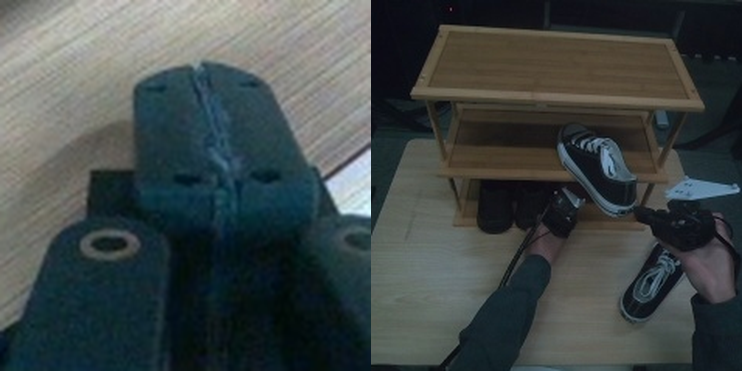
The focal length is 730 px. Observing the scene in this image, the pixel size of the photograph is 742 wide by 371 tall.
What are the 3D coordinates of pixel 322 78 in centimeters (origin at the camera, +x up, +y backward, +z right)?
(1.8, -12.2, 2.3)

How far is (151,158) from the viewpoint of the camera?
0.271 feet

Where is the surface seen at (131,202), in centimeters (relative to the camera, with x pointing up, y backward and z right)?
(-0.2, -8.4, -0.6)

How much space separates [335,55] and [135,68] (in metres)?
0.034

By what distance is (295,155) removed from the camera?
82 mm

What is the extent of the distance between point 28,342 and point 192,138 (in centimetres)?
3.3

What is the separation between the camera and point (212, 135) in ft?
0.279

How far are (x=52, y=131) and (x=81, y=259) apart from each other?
5.4 cm

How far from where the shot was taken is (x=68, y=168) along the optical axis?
4.64 inches

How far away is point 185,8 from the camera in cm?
12.8

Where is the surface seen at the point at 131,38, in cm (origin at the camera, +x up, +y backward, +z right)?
(2.6, -12.6, -1.0)

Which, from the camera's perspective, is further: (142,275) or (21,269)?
(21,269)

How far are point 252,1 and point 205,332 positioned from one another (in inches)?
2.63

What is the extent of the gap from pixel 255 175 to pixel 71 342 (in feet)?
0.095

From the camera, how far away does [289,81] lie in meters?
0.122

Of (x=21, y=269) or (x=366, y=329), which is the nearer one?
(x=366, y=329)

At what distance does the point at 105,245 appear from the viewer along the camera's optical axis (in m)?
0.074

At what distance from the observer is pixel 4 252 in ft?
0.371

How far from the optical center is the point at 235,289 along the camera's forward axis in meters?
0.082
